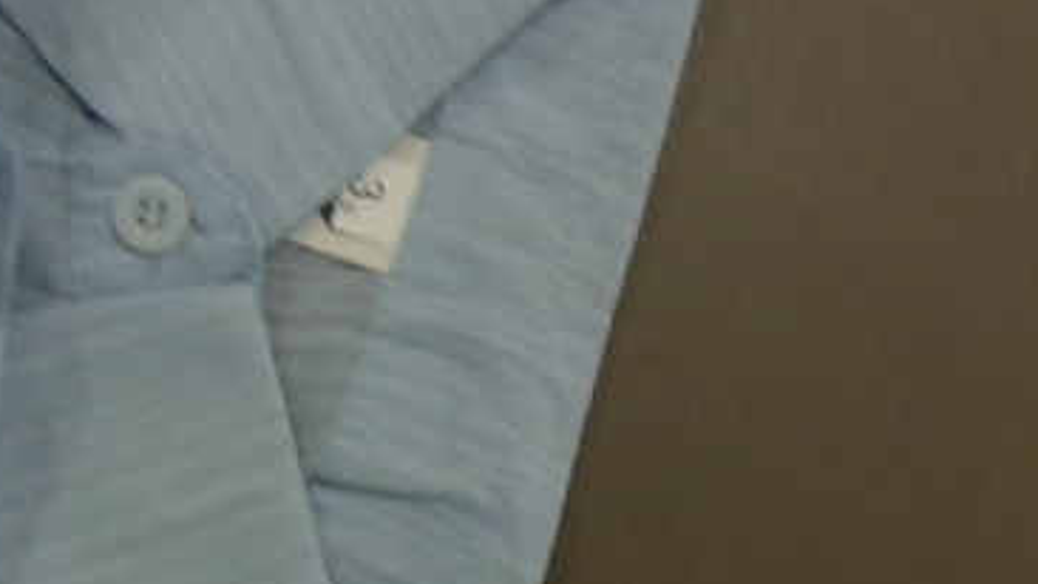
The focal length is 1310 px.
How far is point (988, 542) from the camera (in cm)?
25.3
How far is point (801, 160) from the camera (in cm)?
24.9
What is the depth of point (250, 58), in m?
0.221
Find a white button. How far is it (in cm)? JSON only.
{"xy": [148, 205], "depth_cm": 21.4}
